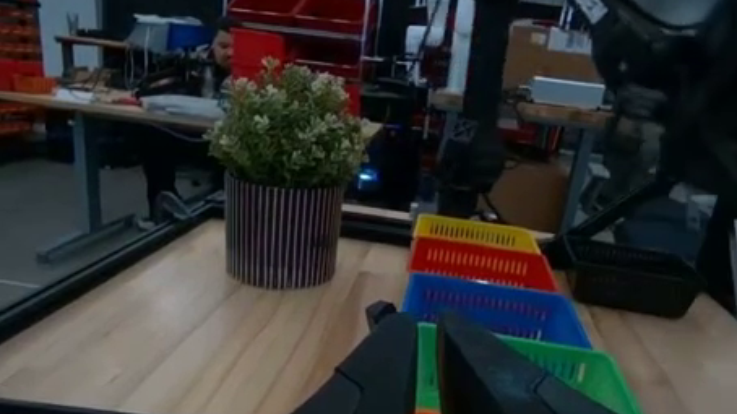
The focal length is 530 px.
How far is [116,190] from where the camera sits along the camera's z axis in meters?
4.036

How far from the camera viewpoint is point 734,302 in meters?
0.725

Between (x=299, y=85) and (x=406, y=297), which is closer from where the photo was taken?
(x=406, y=297)

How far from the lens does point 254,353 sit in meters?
0.471

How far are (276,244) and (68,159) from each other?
5.594m

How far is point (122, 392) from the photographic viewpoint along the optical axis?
397 millimetres

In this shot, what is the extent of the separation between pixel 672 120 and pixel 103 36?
175.86 inches

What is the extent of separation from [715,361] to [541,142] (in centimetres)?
221.0

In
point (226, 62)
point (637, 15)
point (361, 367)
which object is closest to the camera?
point (361, 367)

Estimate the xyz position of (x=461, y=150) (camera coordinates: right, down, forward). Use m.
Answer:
(0.127, -0.076, 0.715)

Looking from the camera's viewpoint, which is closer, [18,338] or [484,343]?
[484,343]

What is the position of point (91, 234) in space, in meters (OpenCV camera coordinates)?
(-1.668, 0.172, 3.211)

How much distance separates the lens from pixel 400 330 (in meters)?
0.091

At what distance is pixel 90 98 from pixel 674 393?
2.838 m

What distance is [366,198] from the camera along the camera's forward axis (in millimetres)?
3123

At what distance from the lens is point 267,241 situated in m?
0.597

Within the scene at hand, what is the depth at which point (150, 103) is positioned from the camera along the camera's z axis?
257.5cm

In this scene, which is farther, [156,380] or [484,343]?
[156,380]

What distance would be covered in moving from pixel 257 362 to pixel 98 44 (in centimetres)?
414.7

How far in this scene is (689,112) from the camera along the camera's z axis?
43.1cm

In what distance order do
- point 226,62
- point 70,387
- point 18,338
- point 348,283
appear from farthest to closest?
point 226,62 → point 348,283 → point 18,338 → point 70,387

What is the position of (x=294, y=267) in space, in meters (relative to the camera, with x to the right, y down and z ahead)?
(-0.085, 0.071, 0.610)

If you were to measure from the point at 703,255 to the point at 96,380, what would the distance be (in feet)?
2.698
